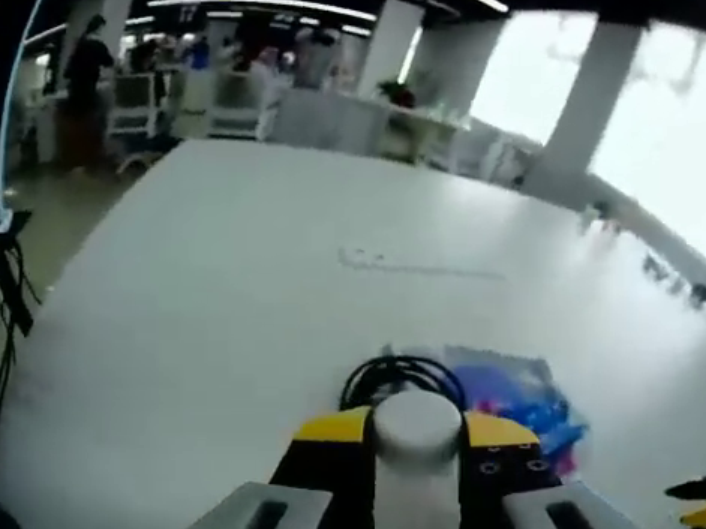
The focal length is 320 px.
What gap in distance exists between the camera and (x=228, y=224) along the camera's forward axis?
510mm

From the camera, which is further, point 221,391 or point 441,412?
point 221,391

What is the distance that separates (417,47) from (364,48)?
108.0 centimetres

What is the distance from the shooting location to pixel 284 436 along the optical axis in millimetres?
246

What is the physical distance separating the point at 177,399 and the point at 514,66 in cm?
445.1

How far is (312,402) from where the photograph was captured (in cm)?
28.2

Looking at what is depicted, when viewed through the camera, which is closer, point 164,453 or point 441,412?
point 441,412

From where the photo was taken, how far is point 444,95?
459.8 cm

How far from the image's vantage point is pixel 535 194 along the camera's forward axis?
2797 millimetres

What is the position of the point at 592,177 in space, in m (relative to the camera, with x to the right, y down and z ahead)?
(2.049, -0.801, 2.128)

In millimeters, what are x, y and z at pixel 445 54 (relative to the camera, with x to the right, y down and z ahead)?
(1455, -3712, 4539)

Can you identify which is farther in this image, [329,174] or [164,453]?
[329,174]

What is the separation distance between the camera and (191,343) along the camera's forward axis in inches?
11.97

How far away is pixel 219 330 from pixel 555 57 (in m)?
3.945

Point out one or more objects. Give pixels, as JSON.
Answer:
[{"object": "clear bottle", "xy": [414, 508]}, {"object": "person", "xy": [86, 74]}]

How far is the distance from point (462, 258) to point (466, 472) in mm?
542

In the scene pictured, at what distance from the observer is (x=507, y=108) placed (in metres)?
3.283

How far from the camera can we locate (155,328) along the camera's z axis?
12.04 inches
